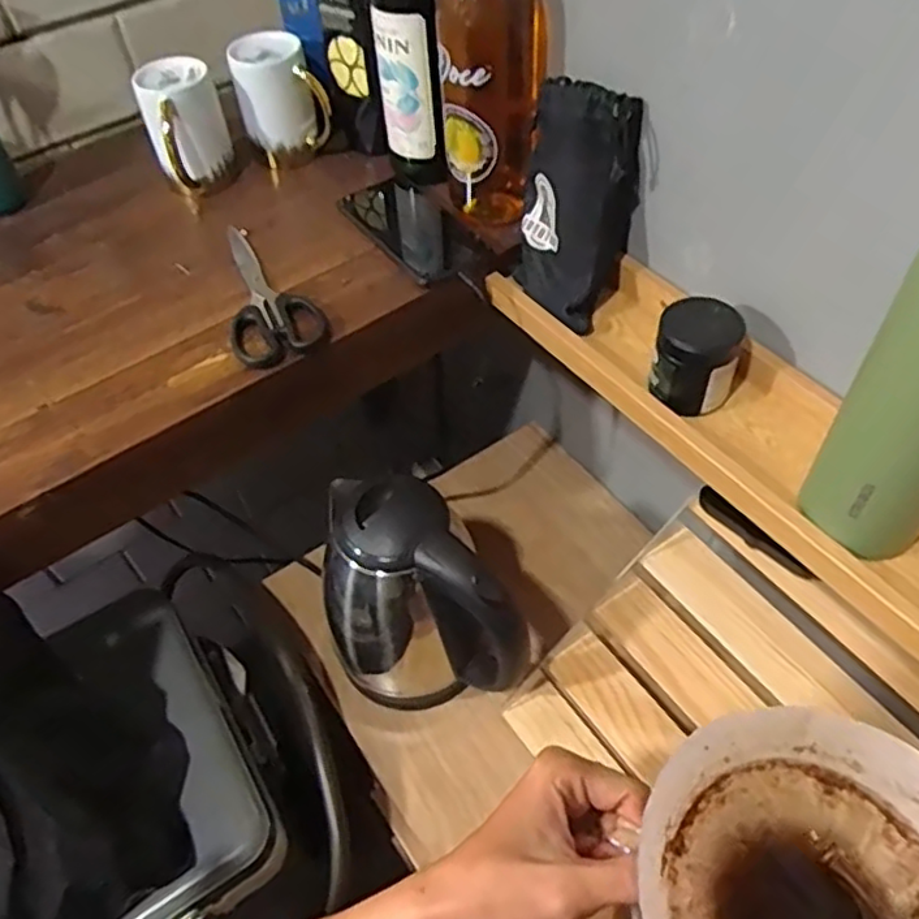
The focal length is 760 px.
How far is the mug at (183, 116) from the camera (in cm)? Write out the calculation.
Opposite edges: (163, 57), (208, 191)
Real span across the view ≈ 13.4 cm
Span in pixels = √((208 - 163)² + (191 - 57)²) = 141 px
Distance = focal length · real span / span in pixels = 760 · 13.4 / 141 = 72.2 cm
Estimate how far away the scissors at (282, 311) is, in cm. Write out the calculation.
Opposite edges: (227, 233), (329, 339)
Real span across the view ≈ 12.3 cm
Span in pixels = √((329 - 227)² + (339 - 233)²) = 147 px
Distance = focal length · real span / span in pixels = 760 · 12.3 / 147 = 63.6 cm
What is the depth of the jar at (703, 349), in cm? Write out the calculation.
Opposite edges: (697, 296), (697, 416)
Real span across the view ≈ 8.9 cm
Span in pixels = 416 - 296 = 120 px
Distance = focal length · real span / span in pixels = 760 · 8.9 / 120 = 56.4 cm
